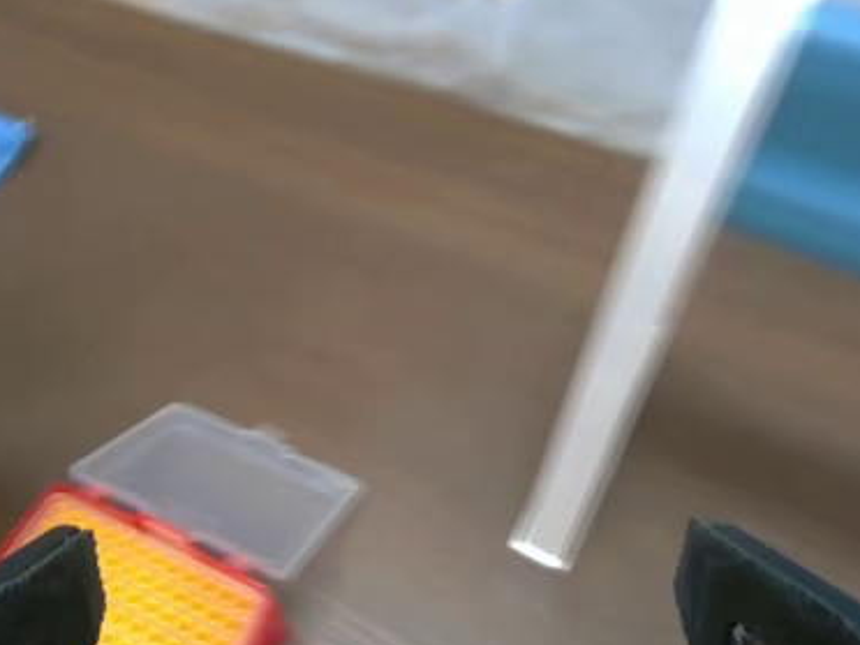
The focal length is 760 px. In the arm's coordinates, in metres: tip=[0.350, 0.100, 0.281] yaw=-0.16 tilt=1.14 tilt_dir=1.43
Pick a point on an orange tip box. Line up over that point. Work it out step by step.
Orange tip box: at (206, 507)
Where the gripper would land: below the image
Offset right in the image: about -0.115 m
Offset up in the image: about 0.122 m
Image right, in the arm's axes = (cos(yaw), sin(yaw)) = (cos(-0.16), sin(-0.16)) = (0.987, -0.159)
Image up, in the arm's axes = (-sin(yaw), cos(yaw)) = (0.159, 0.987)
Move = offset right * image right + offset up * image up = -0.115 * (0.987, -0.159) + 0.122 * (0.159, 0.987) = (-0.094, 0.139) m
Target = tip + move = (0.350, 0.100) + (-0.094, 0.139) = (0.256, 0.239) m
Distance to move = sqrt((-0.094)^2 + 0.139^2) = 0.168 m
Lined up to begin with (within 0.02 m)? 0.168 >= 0.02, so no
